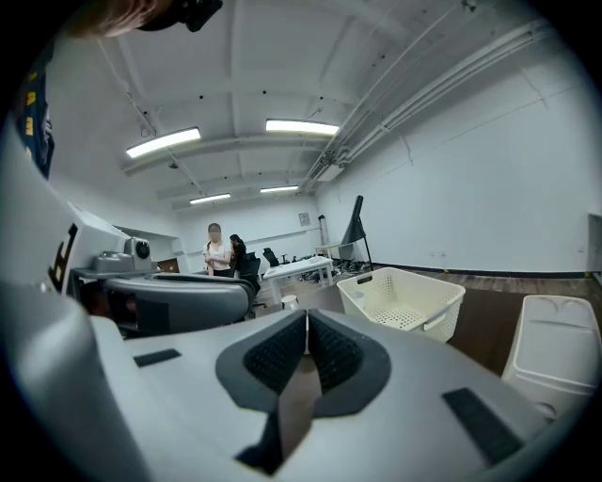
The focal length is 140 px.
sensor-to-spot at pixel (372,191) distance	3.22 m
distance camera to the spot at pixel (245,184)	4.03 m
the spot at pixel (334,277) depth	3.41 m
foreground pick, the spot at pixel (250,163) vs the spot at pixel (347,199)	the spot at pixel (250,163)
